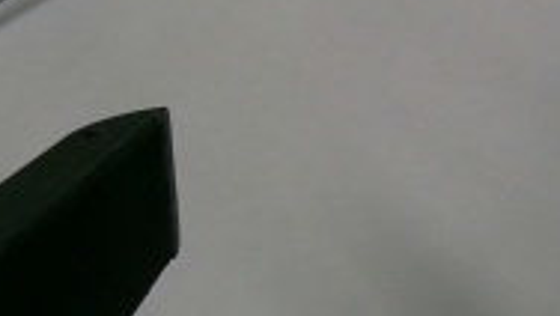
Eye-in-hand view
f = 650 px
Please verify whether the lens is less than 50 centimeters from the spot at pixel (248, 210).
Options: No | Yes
Yes
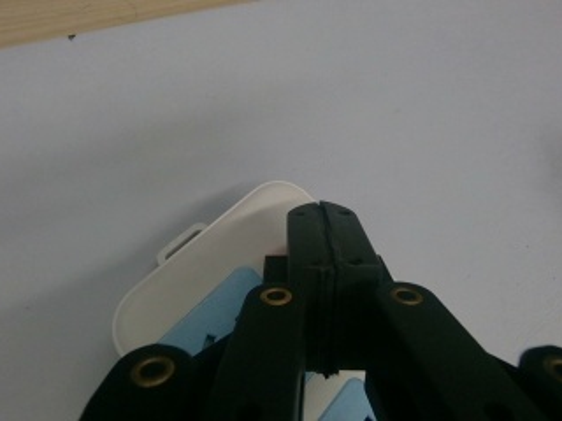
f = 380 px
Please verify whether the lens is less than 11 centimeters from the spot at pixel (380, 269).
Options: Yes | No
Yes
